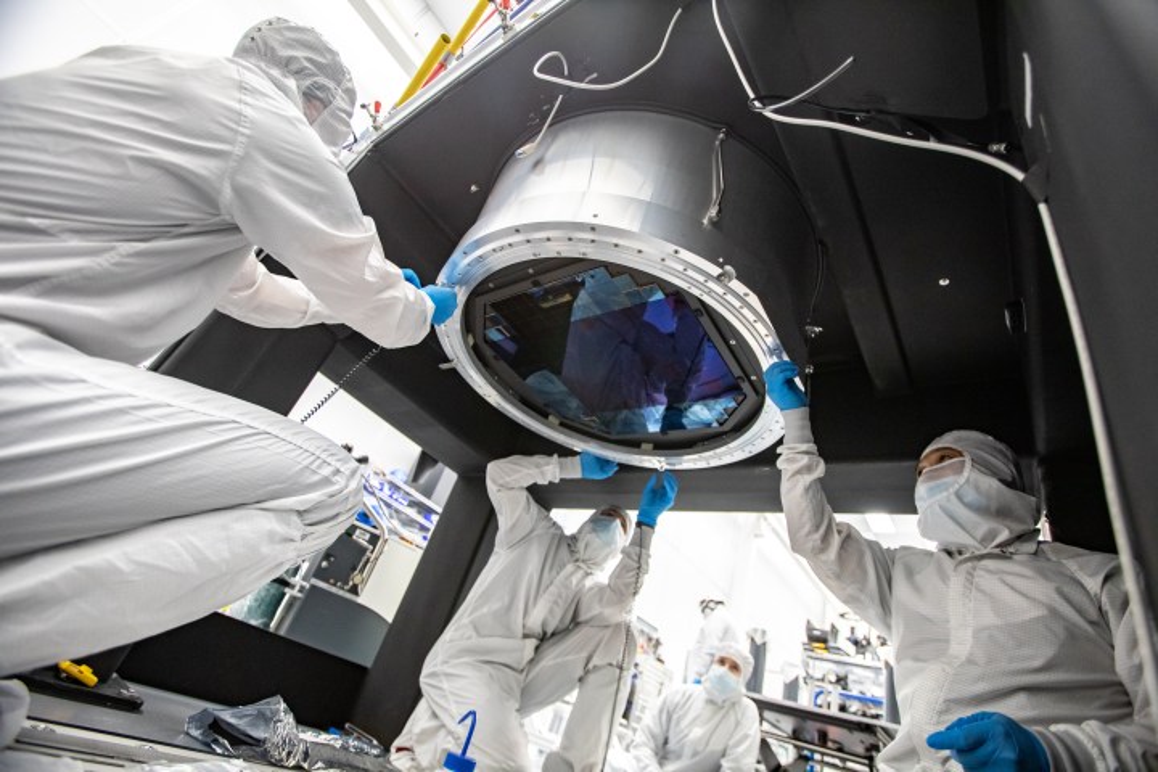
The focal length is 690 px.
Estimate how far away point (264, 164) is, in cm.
106.2
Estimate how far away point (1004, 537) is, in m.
1.387
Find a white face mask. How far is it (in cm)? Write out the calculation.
Location: (970, 507)
Edge pixels: (914, 494), (1036, 523)
Apparent span = √((1036 − 914)² + (523 − 494)²) = 125 px
Actual span ≈ 26.1 cm
Distance from the camera = focal length × actual span / apparent span = 690 × 26.1 / 125 = 144.1 cm
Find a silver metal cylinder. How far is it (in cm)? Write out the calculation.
Location: (632, 227)
Edge pixels: (491, 192), (777, 340)
Apparent span = √((777 − 491)² + (340 − 192)²) = 322 px
Actual span ≈ 69.5 cm
Distance from the camera = focal length × actual span / apparent span = 690 × 69.5 / 322 = 148.9 cm
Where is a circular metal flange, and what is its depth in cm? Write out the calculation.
Location: (631, 258)
Edge pixels: (447, 264), (779, 412)
Apparent span = √((779 − 447)² + (412 − 264)²) = 363 px
Actual span ≈ 77.6 cm
Distance from the camera = focal length × actual span / apparent span = 690 × 77.6 / 363 = 147.5 cm
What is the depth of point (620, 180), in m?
1.474
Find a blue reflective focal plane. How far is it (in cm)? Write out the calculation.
Location: (613, 354)
Edge pixels: (484, 312), (742, 396)
Apparent span = √((742 − 484)² + (396 − 312)²) = 271 px
Actual span ≈ 68.1 cm
Distance from the camera = focal length × actual span / apparent span = 690 × 68.1 / 271 = 173.4 cm
